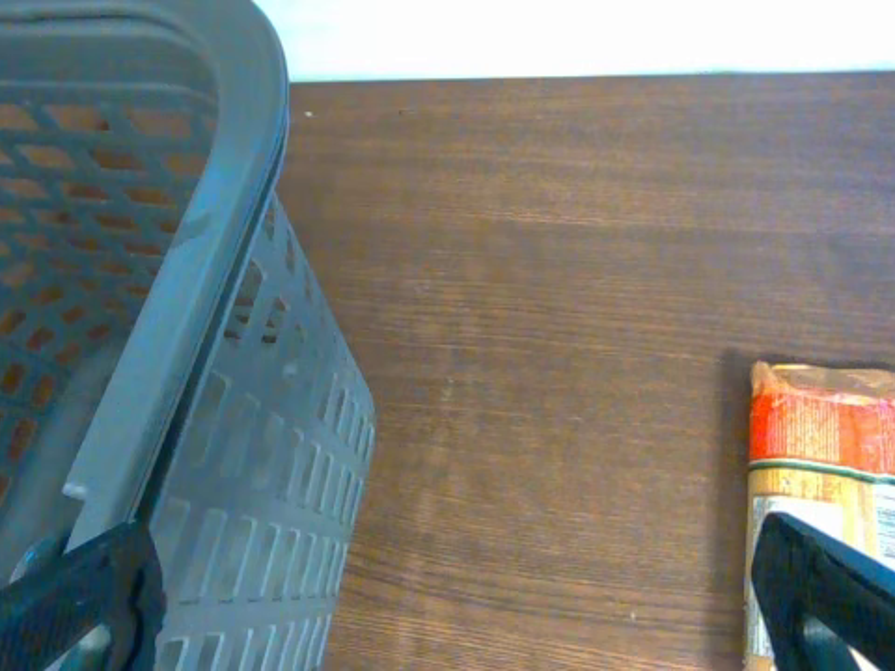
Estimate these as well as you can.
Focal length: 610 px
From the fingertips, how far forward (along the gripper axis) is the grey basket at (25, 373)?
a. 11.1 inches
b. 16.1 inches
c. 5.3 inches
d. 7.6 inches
a. 11.1 inches
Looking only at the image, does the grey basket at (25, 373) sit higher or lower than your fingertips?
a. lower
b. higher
b. higher
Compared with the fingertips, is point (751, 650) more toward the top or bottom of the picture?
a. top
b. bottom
b. bottom
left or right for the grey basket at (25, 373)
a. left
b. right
a. left
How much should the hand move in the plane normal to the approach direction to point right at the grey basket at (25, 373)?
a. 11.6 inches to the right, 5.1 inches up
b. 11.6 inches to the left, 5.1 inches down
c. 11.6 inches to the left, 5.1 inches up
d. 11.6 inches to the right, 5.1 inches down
b. 11.6 inches to the left, 5.1 inches down
